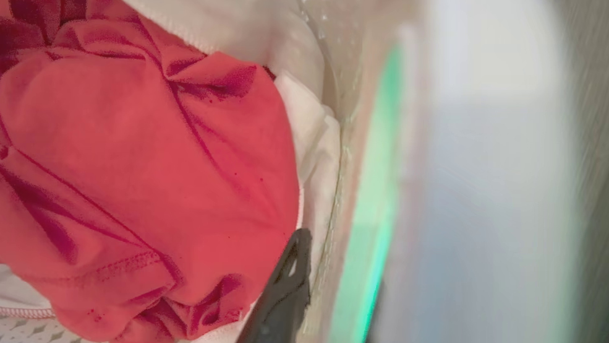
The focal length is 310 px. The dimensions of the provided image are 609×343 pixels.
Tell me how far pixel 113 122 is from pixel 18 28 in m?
0.069

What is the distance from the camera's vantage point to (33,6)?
14.7 centimetres

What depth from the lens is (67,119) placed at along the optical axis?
139mm

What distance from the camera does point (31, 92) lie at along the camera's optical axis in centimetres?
14.1

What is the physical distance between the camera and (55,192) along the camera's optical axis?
138 mm

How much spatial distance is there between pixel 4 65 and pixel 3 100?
0.020 metres

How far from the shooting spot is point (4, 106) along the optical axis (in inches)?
5.54

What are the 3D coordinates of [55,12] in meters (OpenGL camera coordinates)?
(-0.120, 0.077, -0.151)

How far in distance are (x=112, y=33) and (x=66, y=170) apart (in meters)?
0.066

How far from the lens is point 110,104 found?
0.139 meters

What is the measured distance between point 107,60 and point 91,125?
3.1cm

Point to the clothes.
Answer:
[130,168]

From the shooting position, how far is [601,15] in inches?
5.55

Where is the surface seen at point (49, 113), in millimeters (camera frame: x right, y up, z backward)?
(-114, 26, -140)

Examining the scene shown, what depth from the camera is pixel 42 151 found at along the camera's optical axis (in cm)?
14.1
